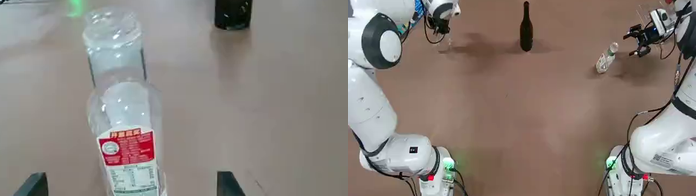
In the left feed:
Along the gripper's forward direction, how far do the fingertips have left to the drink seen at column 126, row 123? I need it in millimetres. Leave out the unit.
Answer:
62
